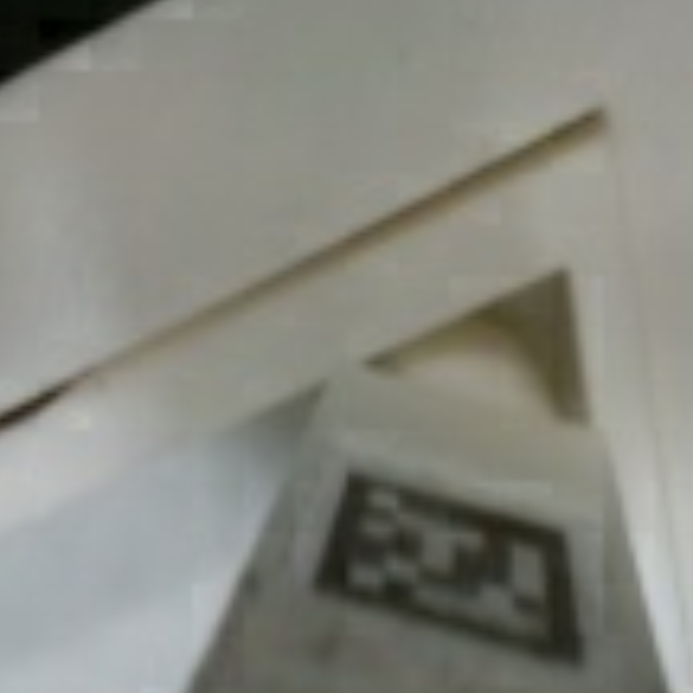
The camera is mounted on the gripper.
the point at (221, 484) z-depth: 5.7 in
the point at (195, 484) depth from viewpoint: 5.8 in
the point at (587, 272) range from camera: 4.3 in
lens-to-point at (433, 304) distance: 4.4 in
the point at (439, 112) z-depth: 4.3 in
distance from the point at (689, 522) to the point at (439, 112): 1.5 in
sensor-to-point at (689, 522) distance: 4.3 in
